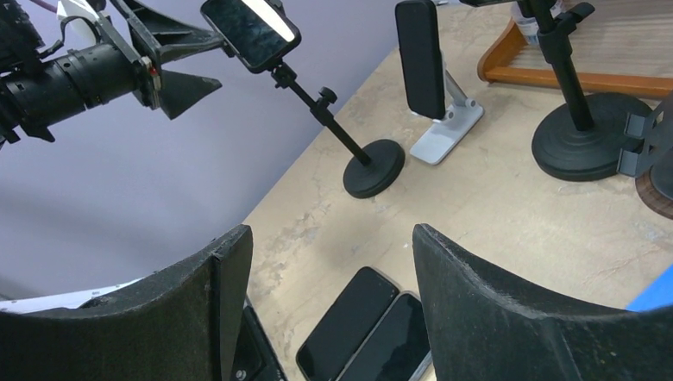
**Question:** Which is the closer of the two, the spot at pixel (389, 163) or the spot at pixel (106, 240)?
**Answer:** spot at pixel (389, 163)

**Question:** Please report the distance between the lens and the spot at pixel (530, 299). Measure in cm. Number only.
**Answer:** 7.4

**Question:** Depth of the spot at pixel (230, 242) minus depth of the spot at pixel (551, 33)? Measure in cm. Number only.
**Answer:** -19.5

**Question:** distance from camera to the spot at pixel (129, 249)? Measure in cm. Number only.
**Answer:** 74.3

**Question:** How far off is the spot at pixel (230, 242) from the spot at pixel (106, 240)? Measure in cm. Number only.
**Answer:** 72.9

